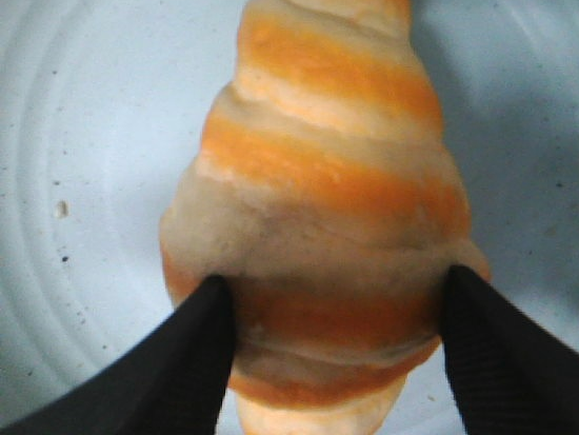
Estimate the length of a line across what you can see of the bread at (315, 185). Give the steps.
Physical size ≈ 6.9 cm
Endpoints: (160, 230), (445, 149)
Apparent size = sqrt((445 - 160)^2 + (230 - 149)^2) = 296 px
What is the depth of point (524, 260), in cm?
16.5
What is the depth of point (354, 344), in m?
0.106
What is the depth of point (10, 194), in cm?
15.0
